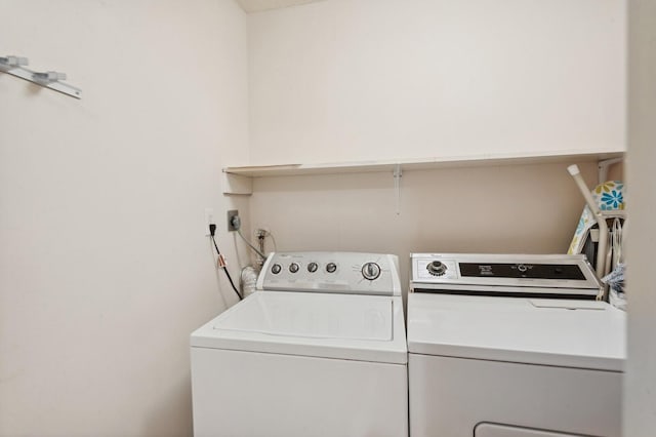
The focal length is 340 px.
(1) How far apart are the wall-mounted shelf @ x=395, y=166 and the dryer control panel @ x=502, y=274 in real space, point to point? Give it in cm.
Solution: It's about 61.8 cm.
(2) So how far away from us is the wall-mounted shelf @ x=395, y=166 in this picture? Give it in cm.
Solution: 153.1 cm, roughly.
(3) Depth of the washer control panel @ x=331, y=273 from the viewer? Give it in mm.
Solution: Maybe 1431 mm.
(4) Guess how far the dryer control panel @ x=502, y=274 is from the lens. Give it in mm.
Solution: 1326 mm, roughly.
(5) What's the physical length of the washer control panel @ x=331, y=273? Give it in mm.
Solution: It comes to about 575 mm.
